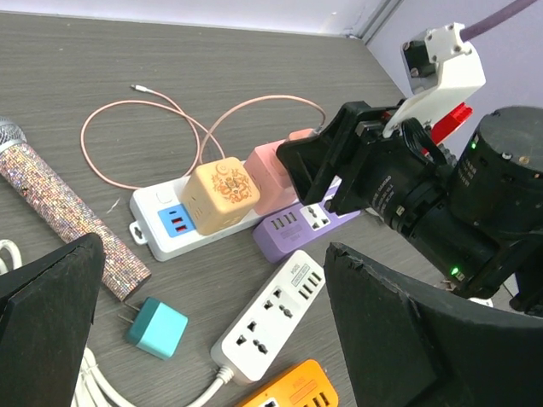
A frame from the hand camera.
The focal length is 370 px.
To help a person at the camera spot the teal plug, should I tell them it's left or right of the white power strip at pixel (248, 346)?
left
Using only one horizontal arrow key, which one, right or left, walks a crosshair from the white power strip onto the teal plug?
left
